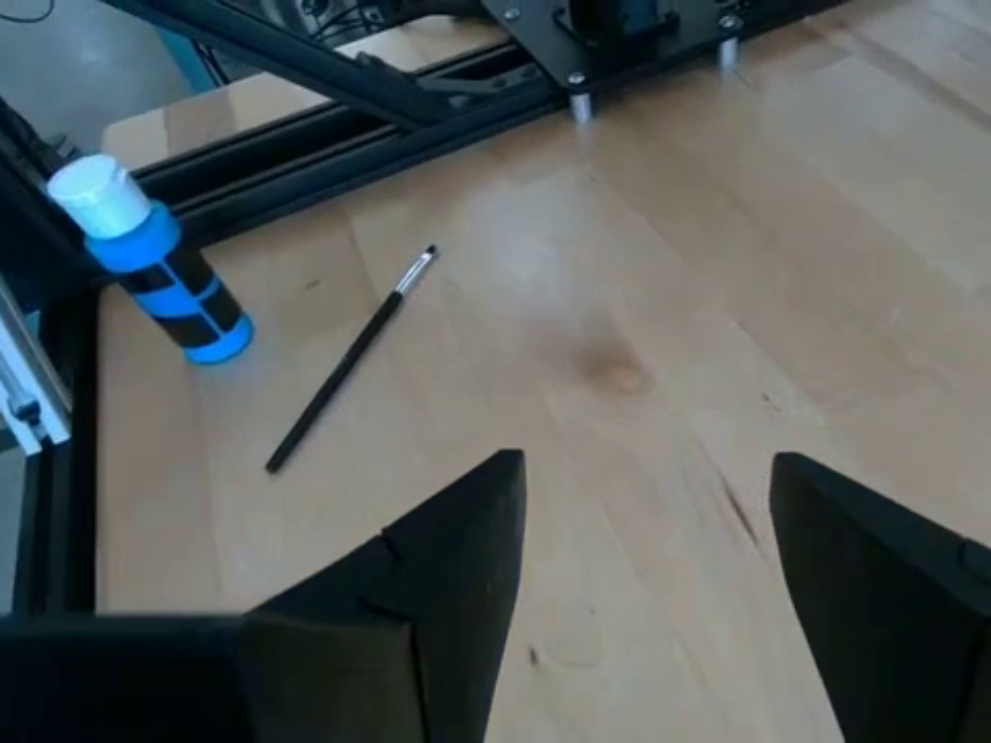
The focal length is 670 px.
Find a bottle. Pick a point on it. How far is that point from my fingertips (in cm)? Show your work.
Where the fingertips would meet: pixel (658, 480), depth ≈ 10.9 cm
Bottle: pixel (168, 277), depth ≈ 28.4 cm
Ahead = object depth - fingertip depth = 28.4 - 10.9 = 17.5 cm
Right of the fingertips ≈ -19.2 cm
Down from the fingertips ≈ -5.6 cm
Distance = √(ahead² + right² + down²) = √(17.5² + (-19.2)² + (-5.6)²) = 26.6 cm
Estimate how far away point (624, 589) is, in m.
0.234
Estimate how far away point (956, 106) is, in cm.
37.8
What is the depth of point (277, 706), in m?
0.038
